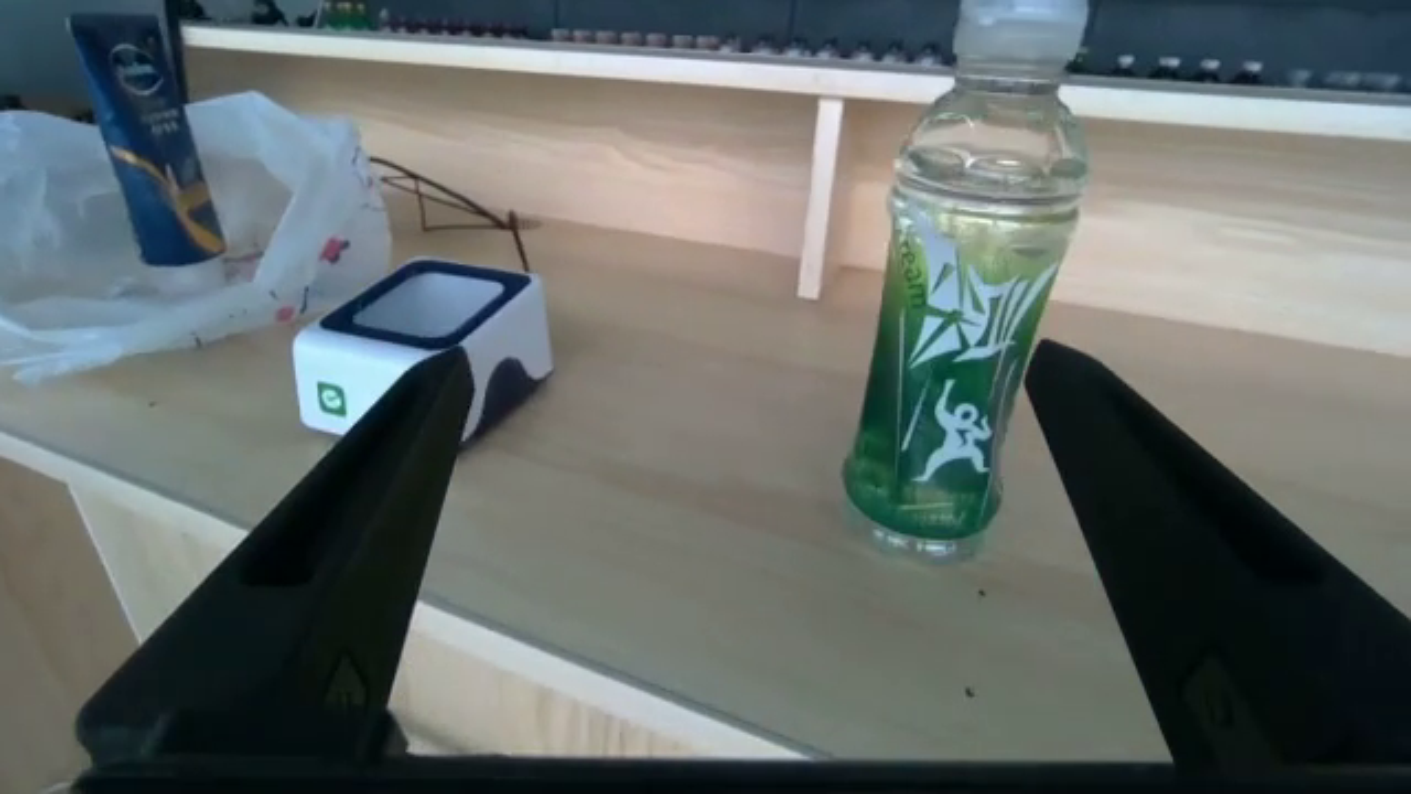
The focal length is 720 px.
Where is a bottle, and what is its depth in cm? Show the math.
Location: (966, 309)
Endpoints: (889, 257), (1055, 284)
Span in pixels = √((1055 - 889)² + (284 - 257)²) = 168 px
Physical span ≈ 5.7 cm
Depth = focal length × physical span / span in pixels = 720 × 5.7 / 168 = 24.4 cm
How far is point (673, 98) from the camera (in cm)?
66.1
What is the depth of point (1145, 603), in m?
0.09
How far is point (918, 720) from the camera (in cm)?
24.6
